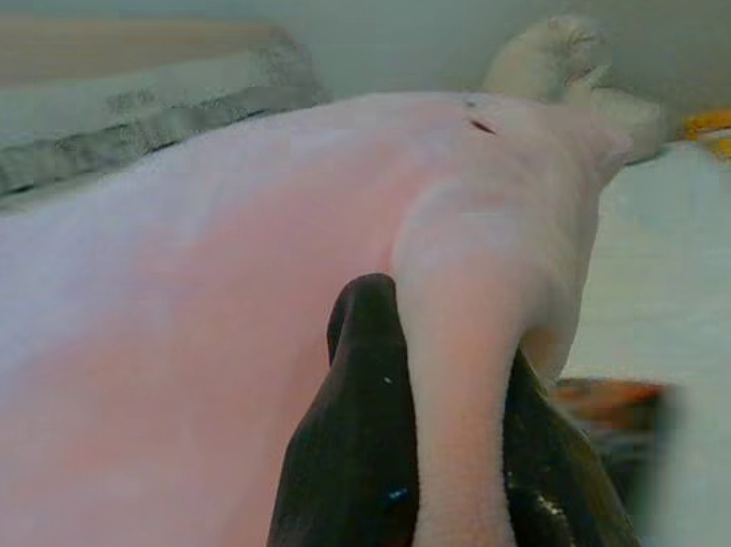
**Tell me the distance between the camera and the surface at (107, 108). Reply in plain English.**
The distance between the lens and the surface at (107, 108) is 0.866 metres.

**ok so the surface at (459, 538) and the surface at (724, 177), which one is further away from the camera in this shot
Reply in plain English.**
Given the surface at (459, 538) and the surface at (724, 177), the farther one from the lens is the surface at (724, 177).

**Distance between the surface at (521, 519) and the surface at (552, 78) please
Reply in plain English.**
Measured point to point, the surface at (521, 519) and the surface at (552, 78) are 1.074 metres apart.

